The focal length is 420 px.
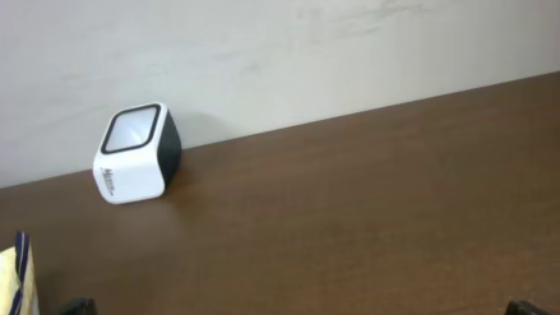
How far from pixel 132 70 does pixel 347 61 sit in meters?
0.309

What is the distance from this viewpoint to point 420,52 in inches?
22.46

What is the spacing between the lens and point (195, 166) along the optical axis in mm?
595

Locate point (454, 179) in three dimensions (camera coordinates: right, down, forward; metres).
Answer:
(0.177, 0.022, 0.409)

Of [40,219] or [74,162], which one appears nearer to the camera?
[40,219]

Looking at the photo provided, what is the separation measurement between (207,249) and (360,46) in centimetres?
34.4

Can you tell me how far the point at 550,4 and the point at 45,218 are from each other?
28.84 inches

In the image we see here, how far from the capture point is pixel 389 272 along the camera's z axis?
324 millimetres

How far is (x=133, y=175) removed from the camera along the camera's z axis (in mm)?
526

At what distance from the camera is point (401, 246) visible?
0.345 meters

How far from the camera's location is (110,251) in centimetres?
45.8

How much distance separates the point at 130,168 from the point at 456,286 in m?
0.396

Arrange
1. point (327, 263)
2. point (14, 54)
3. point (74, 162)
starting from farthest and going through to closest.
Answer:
1. point (74, 162)
2. point (14, 54)
3. point (327, 263)

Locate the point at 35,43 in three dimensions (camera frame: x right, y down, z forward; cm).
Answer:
(-34.4, -15.9, 59.8)

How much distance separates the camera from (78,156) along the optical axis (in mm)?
681

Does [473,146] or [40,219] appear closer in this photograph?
[473,146]

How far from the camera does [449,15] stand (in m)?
0.545

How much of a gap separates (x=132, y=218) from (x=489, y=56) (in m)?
0.522

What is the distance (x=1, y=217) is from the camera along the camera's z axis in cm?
61.1

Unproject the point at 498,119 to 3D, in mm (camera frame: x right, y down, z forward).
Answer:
(267, -47, 493)

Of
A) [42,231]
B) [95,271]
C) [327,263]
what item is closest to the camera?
[327,263]

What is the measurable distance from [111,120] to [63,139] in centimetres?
13.2

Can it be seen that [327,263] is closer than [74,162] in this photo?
Yes
